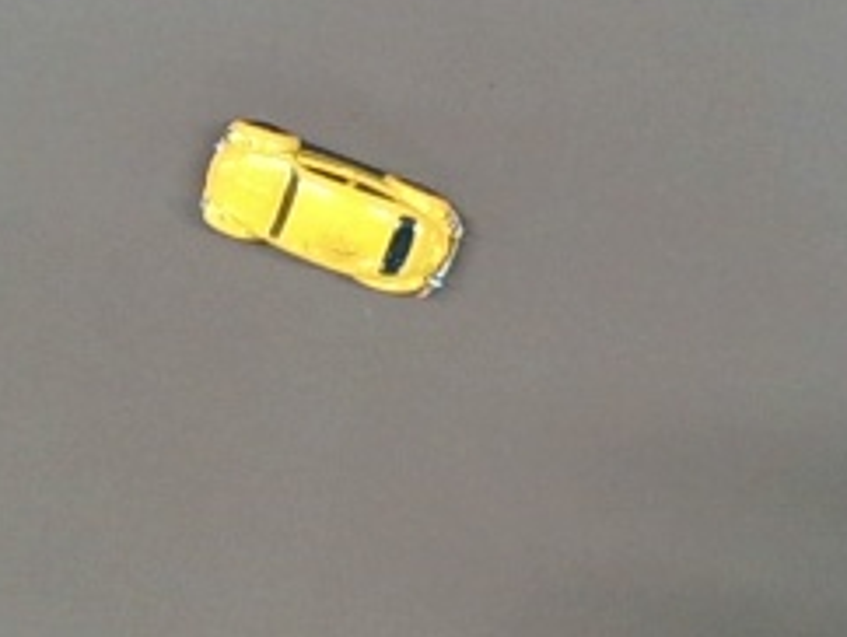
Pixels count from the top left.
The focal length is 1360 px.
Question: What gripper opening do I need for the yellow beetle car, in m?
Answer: 0.043

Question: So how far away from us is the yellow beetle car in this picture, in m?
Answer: 0.556

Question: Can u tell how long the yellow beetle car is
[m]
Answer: 0.106

